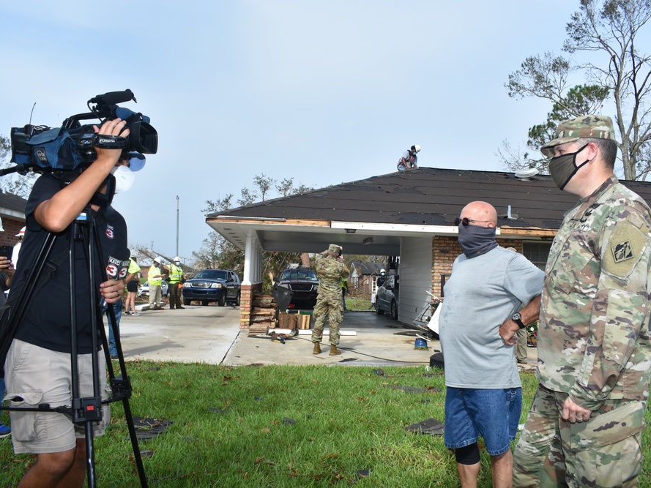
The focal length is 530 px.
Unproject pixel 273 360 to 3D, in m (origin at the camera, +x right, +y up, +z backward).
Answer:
(-0.85, -1.92, -8.77)

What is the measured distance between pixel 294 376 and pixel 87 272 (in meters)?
4.88

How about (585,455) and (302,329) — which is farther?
(302,329)

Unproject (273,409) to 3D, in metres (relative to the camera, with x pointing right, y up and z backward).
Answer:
(-0.51, -1.63, -5.24)

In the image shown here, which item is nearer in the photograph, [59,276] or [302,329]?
[59,276]

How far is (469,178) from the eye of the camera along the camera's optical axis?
1566 centimetres

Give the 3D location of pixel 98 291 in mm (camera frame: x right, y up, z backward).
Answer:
(-1041, -219, -2462)

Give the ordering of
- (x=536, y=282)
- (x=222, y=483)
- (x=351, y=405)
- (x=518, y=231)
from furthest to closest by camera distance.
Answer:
(x=518, y=231)
(x=351, y=405)
(x=222, y=483)
(x=536, y=282)

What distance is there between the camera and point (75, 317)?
7.47 feet

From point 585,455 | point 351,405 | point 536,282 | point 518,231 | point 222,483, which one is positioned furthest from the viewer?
point 518,231

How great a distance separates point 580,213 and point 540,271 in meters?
0.52

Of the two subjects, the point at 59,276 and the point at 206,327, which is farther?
the point at 206,327

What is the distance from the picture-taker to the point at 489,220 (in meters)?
3.08

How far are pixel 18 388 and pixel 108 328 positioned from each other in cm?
944

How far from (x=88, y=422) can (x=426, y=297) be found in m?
12.4

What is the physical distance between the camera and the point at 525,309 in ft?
9.32

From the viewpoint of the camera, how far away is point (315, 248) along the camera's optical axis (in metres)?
19.8

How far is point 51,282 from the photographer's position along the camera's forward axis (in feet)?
7.58

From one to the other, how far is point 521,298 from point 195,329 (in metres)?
10.9

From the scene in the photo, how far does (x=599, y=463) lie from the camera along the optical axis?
6.83 feet

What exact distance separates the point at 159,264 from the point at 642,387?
59.0 feet

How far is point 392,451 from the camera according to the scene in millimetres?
4016

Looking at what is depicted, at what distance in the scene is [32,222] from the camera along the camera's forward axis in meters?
2.36
